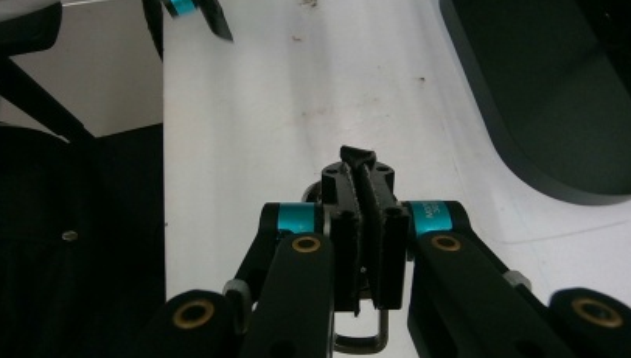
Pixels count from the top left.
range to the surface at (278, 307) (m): 0.055
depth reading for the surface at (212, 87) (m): 0.349
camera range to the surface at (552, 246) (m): 0.265
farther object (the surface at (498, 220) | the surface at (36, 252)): surface at (36, 252)
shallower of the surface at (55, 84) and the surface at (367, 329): surface at (367, 329)
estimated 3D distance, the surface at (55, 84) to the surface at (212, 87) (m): 1.291
